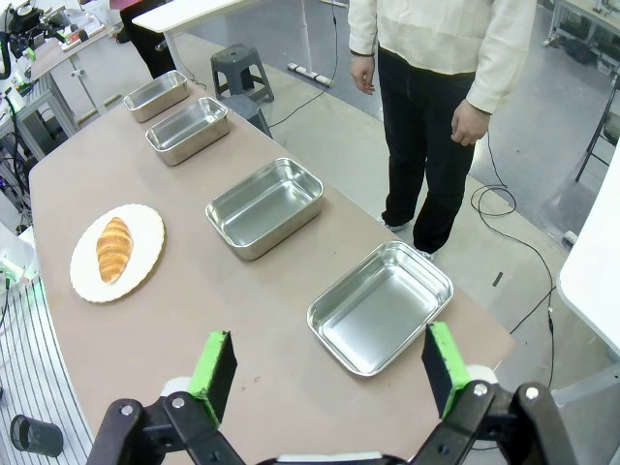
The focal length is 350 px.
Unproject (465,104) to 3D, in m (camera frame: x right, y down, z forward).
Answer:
(0.351, -0.308, 0.698)

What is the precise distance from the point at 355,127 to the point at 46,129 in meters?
2.411

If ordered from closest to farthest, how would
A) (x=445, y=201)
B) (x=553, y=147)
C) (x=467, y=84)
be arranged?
(x=467, y=84) → (x=445, y=201) → (x=553, y=147)

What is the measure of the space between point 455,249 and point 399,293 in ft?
3.836

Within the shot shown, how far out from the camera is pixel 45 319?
2.339 ft

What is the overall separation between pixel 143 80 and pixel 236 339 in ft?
10.750

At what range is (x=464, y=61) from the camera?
70.1 centimetres

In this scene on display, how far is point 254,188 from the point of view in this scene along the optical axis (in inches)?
24.58

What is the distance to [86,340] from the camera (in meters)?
0.515

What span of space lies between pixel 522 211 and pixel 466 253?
0.442 meters

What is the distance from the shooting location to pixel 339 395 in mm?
436

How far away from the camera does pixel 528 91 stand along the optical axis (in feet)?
7.197

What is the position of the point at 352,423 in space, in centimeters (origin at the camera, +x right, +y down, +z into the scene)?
(5.4, 24.0, 41.1)

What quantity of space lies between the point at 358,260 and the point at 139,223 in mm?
435

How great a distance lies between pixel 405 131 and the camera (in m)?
1.108

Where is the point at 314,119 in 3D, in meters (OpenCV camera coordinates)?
(0.026, -0.805, 2.250)

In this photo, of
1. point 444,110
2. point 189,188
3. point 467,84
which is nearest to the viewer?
point 189,188

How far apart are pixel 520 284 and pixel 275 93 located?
211.5 centimetres

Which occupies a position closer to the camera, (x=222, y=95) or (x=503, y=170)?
(x=503, y=170)

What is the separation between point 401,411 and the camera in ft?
1.353

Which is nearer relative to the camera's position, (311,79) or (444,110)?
(444,110)

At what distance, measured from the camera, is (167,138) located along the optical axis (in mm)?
785

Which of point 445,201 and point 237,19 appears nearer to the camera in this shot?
point 445,201
